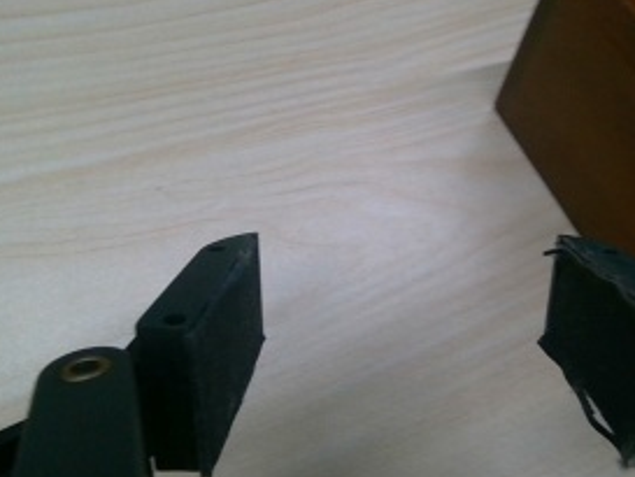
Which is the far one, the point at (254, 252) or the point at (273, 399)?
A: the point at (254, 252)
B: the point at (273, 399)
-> B
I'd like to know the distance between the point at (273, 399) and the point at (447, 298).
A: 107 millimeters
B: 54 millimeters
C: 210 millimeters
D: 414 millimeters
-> B
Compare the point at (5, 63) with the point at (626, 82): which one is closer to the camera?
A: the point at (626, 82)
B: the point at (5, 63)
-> A
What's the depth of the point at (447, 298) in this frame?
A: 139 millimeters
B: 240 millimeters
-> A
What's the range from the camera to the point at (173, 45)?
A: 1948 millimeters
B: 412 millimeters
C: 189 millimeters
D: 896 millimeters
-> C
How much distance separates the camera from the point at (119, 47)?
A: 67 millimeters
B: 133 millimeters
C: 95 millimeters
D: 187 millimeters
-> D
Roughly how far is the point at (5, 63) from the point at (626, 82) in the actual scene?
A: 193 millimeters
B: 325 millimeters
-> A
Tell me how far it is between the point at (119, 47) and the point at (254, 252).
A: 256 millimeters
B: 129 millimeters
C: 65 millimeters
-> B
